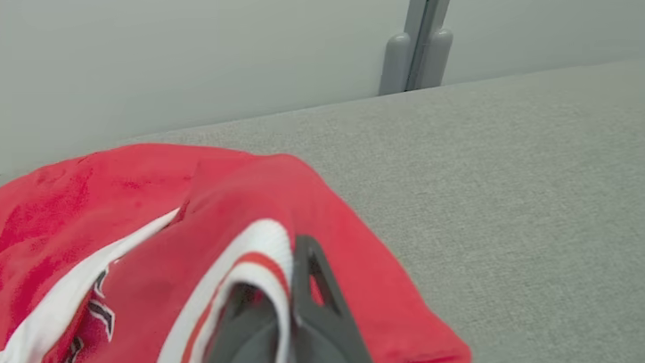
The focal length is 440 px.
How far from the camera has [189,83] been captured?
0.693m

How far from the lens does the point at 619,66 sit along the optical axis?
50.6 cm

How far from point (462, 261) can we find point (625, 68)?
0.355 metres

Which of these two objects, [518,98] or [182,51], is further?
[182,51]

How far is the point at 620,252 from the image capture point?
0.310 metres

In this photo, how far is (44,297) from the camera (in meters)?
0.245

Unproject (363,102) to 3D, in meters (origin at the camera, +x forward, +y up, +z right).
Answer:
(0.443, 0.077, 0.041)

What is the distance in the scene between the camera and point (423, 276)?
0.296 metres

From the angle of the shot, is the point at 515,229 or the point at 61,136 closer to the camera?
the point at 515,229

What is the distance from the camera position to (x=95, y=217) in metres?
0.287

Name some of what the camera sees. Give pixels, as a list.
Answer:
- garment [102, 268]

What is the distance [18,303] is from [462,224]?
0.303 m

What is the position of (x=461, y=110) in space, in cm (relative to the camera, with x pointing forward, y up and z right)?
(43.0, 6.7, 13.1)

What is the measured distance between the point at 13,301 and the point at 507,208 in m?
0.344

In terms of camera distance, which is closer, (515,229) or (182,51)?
(515,229)

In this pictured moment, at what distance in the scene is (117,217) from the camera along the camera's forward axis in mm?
290

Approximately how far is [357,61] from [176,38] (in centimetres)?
29.0

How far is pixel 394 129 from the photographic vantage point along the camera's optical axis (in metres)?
0.406
